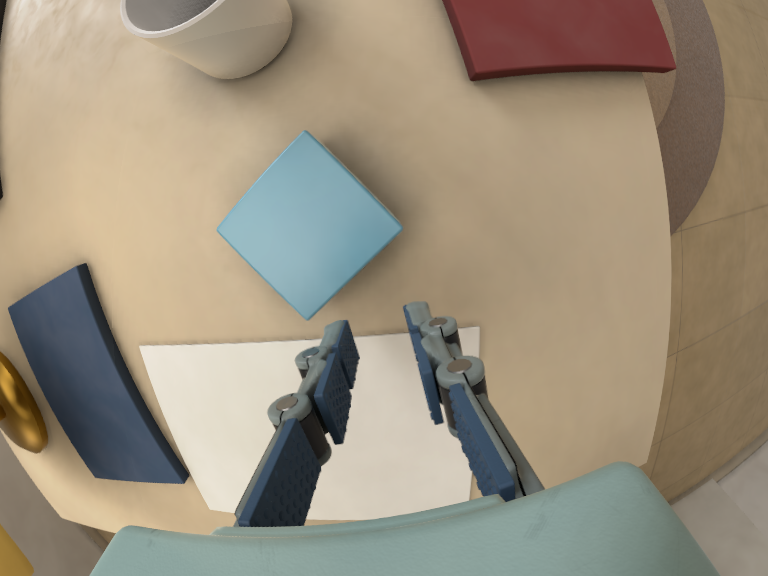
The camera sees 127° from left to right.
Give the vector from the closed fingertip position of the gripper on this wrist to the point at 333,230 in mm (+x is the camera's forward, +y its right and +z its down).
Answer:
(22, -26, -62)

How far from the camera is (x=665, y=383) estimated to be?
118.6cm

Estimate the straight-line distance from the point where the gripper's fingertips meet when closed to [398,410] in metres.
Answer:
0.130

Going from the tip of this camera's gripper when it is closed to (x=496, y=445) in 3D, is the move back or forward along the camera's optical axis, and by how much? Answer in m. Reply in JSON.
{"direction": "back", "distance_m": 0.096}

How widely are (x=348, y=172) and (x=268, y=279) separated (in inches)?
3.04

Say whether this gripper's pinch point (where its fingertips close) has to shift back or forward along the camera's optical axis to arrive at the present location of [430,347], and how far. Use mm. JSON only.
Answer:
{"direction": "back", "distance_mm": 39}

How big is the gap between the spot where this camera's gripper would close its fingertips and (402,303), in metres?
0.089

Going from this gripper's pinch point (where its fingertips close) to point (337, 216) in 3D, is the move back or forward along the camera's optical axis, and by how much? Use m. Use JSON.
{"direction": "forward", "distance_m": 0.020}

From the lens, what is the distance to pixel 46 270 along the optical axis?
0.243 metres

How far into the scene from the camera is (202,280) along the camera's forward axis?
0.248 metres

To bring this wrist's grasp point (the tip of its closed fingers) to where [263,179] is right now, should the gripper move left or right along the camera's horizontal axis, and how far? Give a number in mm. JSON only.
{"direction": "left", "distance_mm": 66}

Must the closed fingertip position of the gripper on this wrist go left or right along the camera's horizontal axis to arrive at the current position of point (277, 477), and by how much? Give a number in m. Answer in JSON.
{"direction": "left", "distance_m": 0.027}

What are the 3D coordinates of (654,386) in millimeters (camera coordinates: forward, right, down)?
(281, 288, 105)

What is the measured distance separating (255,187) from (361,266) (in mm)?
76

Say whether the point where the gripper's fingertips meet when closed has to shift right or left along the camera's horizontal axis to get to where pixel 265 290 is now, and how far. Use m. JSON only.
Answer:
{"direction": "left", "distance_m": 0.087}

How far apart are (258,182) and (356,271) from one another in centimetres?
7.6

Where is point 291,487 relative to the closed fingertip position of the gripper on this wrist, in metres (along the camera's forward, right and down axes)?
(-0.081, -0.025, 0.028)

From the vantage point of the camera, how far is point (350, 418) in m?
0.277

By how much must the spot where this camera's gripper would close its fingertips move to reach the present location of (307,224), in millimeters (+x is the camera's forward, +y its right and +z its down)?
(21, -41, -65)

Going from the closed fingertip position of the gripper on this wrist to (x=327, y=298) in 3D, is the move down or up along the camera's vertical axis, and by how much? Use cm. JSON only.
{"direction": "up", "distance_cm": 2.4}
